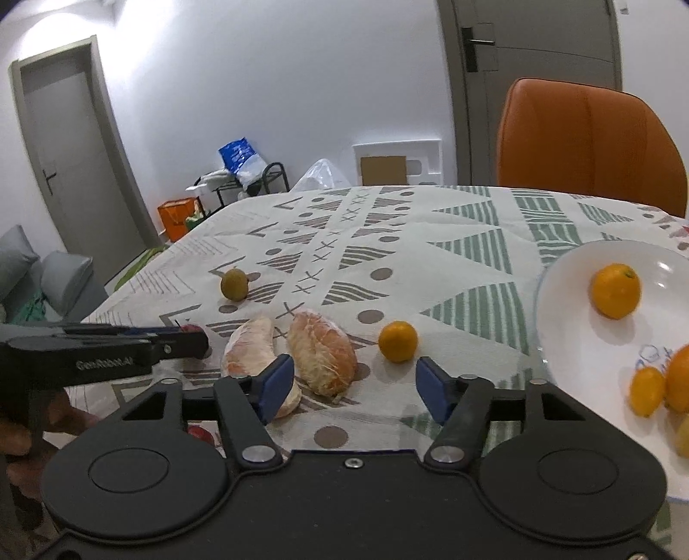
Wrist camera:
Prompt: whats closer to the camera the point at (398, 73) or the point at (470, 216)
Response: Looks like the point at (470, 216).

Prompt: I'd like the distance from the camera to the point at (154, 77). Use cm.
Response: The depth is 164.5 centimeters.

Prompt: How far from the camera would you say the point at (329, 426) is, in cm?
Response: It's 16.4 centimeters away.

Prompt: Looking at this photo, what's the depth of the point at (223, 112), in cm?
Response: Approximately 170.4 centimeters.

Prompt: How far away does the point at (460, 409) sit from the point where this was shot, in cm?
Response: Approximately 7.5 centimeters.

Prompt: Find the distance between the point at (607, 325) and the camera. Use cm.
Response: It's 16.8 centimeters away.

